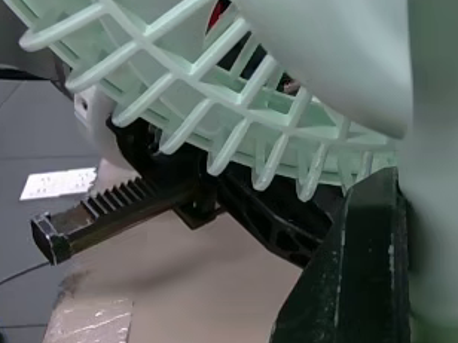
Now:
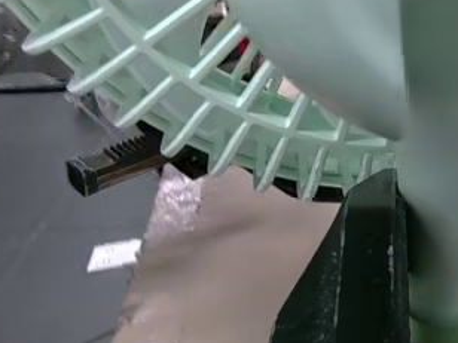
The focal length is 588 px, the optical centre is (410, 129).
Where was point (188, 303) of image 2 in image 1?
[141, 276]
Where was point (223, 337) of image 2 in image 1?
[181, 319]
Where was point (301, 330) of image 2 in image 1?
on the gripper
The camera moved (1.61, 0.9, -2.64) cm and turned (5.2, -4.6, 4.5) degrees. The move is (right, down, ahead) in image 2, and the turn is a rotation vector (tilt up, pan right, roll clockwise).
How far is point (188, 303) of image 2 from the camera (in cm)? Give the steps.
Same point in image 1: (141, 276)
Lens distortion: small
Corrected for the turn = (141, 276) rotated by (-5.2, 4.6, -4.5) degrees = (204, 347)
Parallax in y = 347 − 303 = 44 px
Pixels from centre = 347 − 129 = 218 px
Depth = (focal length × move down − pixels from centre × move ahead) ÷ parallax = (588 × 0.9 − 218 × (-2.64)) ÷ 44 = (529.2 − (-575.52)) ÷ 44 = 1104.72 ÷ 44 = 25.1 cm
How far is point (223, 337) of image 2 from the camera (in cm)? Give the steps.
Same point in image 1: (181, 319)
Lens distortion: small
Corrected for the turn = (181, 319) rotated by (-5.2, 4.6, -4.5) degrees = (244, 390)
Parallax in y = 390 − 337 = 53 px
Pixels from centre = 390 − 129 = 261 px
Depth = (focal length × move down − pixels from centre × move ahead) ÷ parallax = (588 × 0.9 − 261 × (-2.64)) ÷ 53 = (529.2 − (-689.04)) ÷ 53 = 1218.24 ÷ 53 = 23.0 cm
